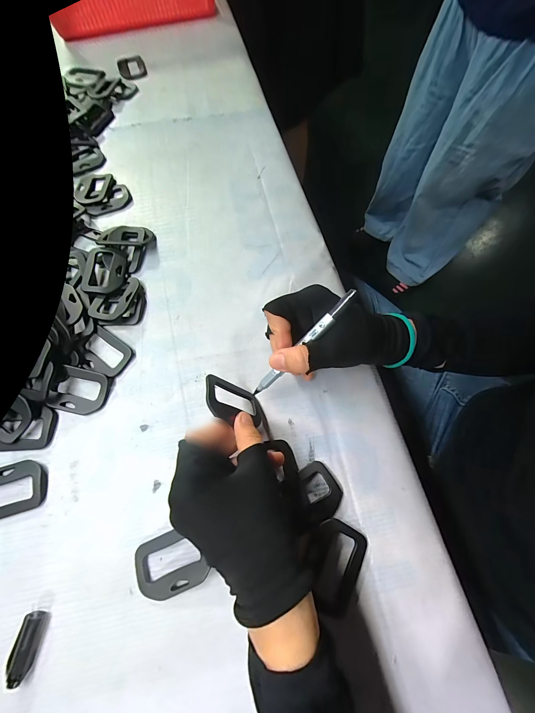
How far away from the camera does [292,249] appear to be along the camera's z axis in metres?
0.336

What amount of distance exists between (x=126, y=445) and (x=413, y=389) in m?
0.391

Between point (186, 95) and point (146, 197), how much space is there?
8.47 inches

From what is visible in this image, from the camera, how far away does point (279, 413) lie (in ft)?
0.866

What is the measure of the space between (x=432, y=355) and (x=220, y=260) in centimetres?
24.7

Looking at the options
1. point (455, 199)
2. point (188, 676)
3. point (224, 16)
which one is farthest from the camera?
point (455, 199)

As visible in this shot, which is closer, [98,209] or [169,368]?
[169,368]

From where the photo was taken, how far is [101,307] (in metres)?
0.308

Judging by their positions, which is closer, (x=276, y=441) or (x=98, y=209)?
(x=276, y=441)

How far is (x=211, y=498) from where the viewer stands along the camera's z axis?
17.0 cm

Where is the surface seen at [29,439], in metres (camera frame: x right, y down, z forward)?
(-0.218, 0.076, 0.257)

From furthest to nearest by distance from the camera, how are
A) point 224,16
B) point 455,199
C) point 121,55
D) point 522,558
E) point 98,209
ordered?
point 455,199 > point 224,16 > point 121,55 > point 98,209 > point 522,558

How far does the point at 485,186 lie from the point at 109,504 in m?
1.046

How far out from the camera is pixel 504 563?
26.8 centimetres

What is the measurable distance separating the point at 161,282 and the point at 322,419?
0.230 m

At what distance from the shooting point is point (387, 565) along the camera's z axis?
0.721ft

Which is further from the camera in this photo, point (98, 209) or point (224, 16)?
point (224, 16)

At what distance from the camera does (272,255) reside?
0.331 meters

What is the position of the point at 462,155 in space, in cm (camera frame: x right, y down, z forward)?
(47.7, -49.3, 68.9)

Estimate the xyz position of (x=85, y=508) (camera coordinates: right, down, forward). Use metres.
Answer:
(-0.155, 0.129, 0.238)

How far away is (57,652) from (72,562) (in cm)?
5.5

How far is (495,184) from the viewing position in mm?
726

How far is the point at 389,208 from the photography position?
108.0 centimetres
